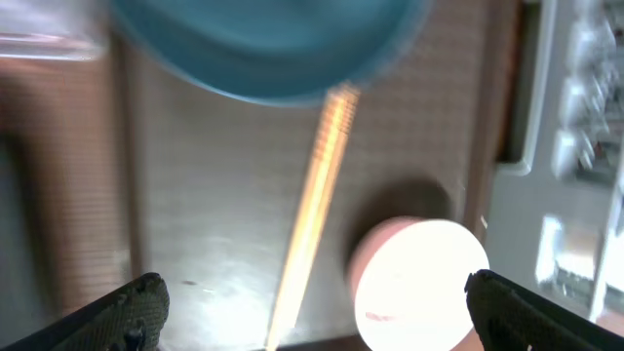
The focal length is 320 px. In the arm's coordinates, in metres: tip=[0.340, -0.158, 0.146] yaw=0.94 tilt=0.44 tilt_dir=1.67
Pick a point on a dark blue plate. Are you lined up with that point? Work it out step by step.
Dark blue plate: pixel (267, 52)
Spot straight below the gripper: (246, 187)
Gap right in the picture ≈ 0.017 m
Gap up in the picture ≈ 0.097 m
Picture right, in the arm's axes = (cos(yaw), sin(yaw)) = (cos(0.94), sin(0.94)) = (0.590, 0.808)
Picture up, in the arm's axes = (-sin(yaw), cos(yaw)) = (-0.808, 0.590)
Move = gap right × picture right + gap up × picture up = 0.017 × (0.590, 0.808) + 0.097 × (-0.808, 0.590) = (-0.068, 0.071) m
Target = tip + move = (0.340, -0.158) + (-0.068, 0.071) = (0.272, -0.087) m
Length of the move = √((-0.068)² + 0.071²) = 0.098 m
Lined up (within 0.02 m)? 0.098 ≥ 0.02, so no
